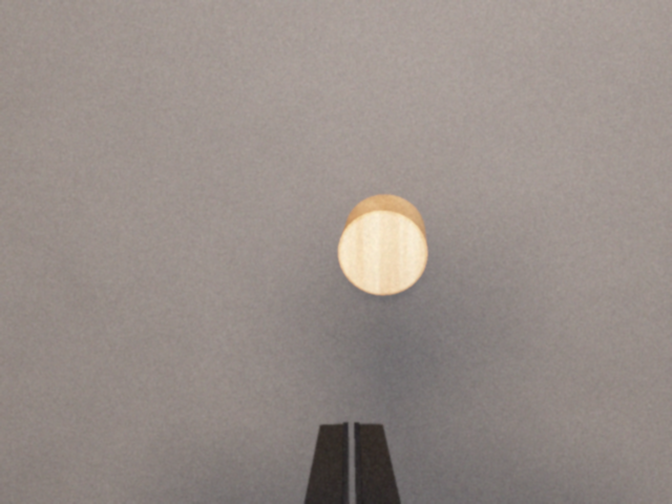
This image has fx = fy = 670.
A string stretched from the spot at pixel [293, 209] to the cylinder at [383, 245] would measure 44 millimetres.
A string stretched from the spot at pixel [574, 460] to the spot at pixel [597, 43] would measure 168 millimetres.
A string stretched from the spot at pixel [460, 419] to the spot at pixel [192, 297] would measure 123 millimetres.
